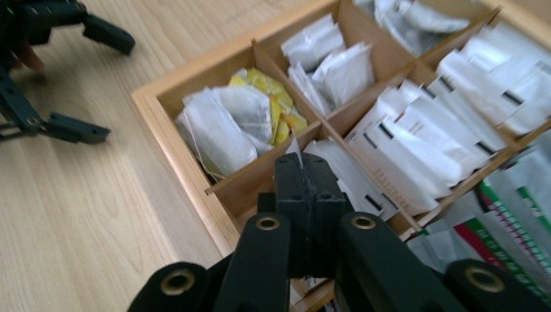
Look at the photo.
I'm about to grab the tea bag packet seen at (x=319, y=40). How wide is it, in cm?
Approximately 2.3 centimeters.
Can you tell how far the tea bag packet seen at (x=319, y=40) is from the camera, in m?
I'd say 0.190 meters.
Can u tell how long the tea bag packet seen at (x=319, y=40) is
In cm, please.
3.9 centimeters.
